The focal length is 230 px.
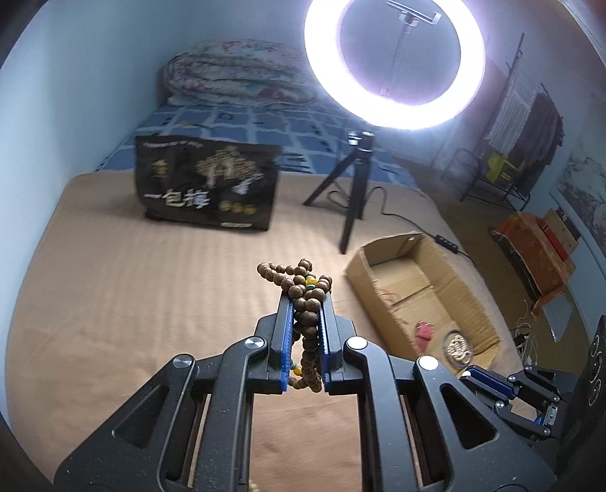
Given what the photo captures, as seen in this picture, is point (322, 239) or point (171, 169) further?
point (322, 239)

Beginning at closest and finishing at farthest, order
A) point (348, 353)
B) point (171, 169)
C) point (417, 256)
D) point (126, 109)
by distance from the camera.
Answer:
1. point (348, 353)
2. point (171, 169)
3. point (417, 256)
4. point (126, 109)

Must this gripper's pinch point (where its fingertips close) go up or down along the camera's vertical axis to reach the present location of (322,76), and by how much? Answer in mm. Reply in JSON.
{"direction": "up", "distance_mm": 241}

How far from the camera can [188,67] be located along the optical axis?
66.7cm

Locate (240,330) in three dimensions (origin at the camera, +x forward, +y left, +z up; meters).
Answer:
(0.261, 0.077, -0.111)

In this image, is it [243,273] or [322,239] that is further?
[322,239]

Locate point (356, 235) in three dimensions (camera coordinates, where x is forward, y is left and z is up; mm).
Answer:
(439, -101, 7)

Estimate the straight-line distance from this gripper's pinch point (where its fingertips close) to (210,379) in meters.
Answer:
0.07

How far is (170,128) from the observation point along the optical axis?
62.9cm

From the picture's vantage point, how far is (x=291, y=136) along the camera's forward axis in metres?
0.75

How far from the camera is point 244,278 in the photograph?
31.3 centimetres

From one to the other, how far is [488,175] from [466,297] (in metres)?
1.98

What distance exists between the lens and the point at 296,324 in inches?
4.08

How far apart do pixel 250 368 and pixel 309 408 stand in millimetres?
206

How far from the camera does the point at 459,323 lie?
0.32 m

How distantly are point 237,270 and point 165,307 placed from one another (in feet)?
0.38

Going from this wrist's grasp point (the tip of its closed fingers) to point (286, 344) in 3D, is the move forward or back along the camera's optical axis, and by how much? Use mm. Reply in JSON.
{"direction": "back", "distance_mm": 53}

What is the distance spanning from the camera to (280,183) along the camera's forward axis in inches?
19.52

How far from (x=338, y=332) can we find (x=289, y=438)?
20.3 cm

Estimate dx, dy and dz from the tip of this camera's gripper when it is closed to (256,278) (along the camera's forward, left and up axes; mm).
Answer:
(189, 65, -21)

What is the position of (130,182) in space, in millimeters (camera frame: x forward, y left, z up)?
(380, 364, 117)

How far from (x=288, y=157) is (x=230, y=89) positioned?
527mm

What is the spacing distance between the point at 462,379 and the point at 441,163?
229.4 centimetres

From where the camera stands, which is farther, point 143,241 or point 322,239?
point 322,239

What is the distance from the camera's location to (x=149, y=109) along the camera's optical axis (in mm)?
688

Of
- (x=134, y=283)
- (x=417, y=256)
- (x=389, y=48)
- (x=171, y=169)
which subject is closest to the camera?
(x=389, y=48)

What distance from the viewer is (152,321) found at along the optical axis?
0.757ft
